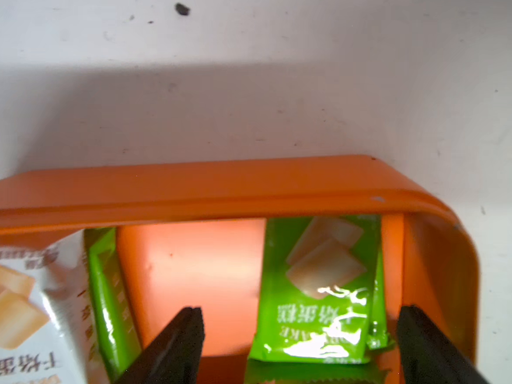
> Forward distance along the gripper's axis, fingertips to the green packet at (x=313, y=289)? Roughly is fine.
The along-axis distance from the fingertips to the green packet at (x=313, y=289) works out to 2 cm.
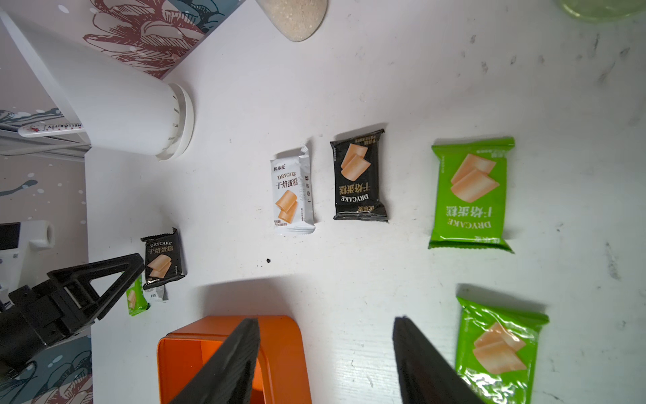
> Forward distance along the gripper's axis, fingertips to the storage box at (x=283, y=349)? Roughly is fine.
The along-axis distance from the fingertips to the storage box at (x=283, y=349) works out to 8 cm.
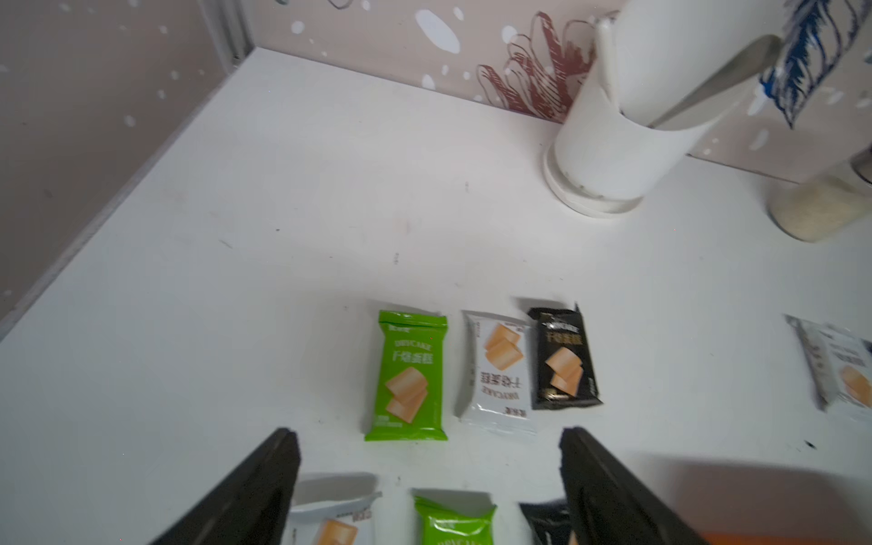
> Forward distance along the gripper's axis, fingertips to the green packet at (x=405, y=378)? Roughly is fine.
The along-axis distance from the fingertips to the green packet at (x=405, y=378) works out to 9 cm.
